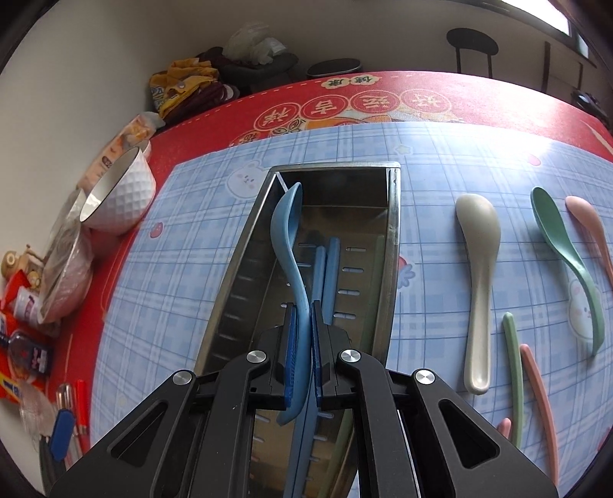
The range from the camera to the spot at pixel (341, 184) is sixteen centimetres.
The estimated depth of the spot at pixel (246, 189) from the camera is twenty-three centimetres.
Between the spot at pixel (407, 93) and the spot at pixel (237, 350), the one closer to the camera is the spot at pixel (237, 350).
In camera coordinates, the spot at pixel (225, 333) has a depth of thirteen centimetres.
In this photo, of the spot at pixel (446, 308) and the spot at pixel (307, 261), the one closer to the camera is the spot at pixel (446, 308).
